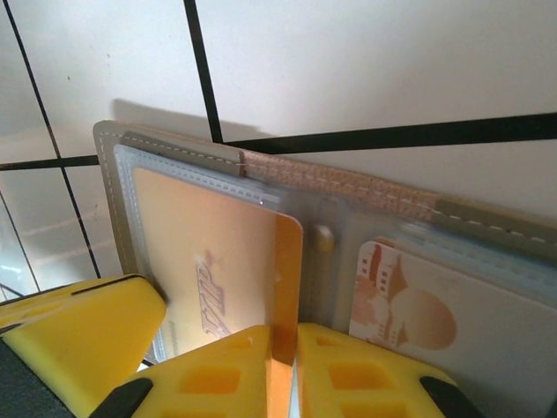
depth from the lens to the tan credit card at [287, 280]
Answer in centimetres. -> 8.1 centimetres
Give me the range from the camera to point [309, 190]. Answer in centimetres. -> 7.5 centimetres
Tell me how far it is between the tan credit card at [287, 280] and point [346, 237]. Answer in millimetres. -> 18 millimetres
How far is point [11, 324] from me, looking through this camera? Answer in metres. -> 0.088 metres
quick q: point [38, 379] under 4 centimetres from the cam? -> no
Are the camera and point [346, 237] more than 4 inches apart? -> no
